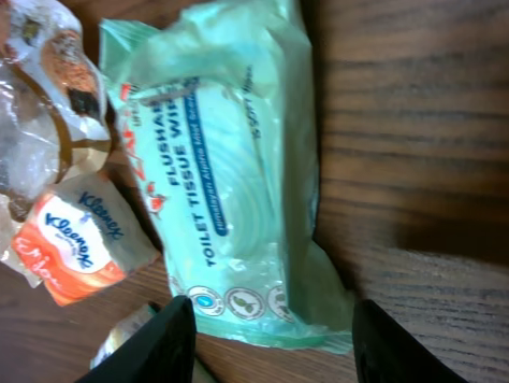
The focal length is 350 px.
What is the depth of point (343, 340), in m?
0.116
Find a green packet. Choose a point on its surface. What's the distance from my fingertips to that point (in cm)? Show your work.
Where the fingertips would meet: pixel (281, 315), depth ≈ 9.5 cm
Green packet: pixel (207, 77), depth ≈ 9.4 cm
Forward = object depth − fingertip depth = 9.4 − 9.5 = -0.1 cm
Right of the fingertips ≈ -2.0 cm
Down from the fingertips ≈ -6.4 cm
Straight-line distance = √(forward² + right² + down²) = √((-0.1)² + (-2.0)² + (-6.4)²) = 6.7 cm
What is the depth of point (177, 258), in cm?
11.9
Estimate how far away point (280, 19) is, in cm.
8.6
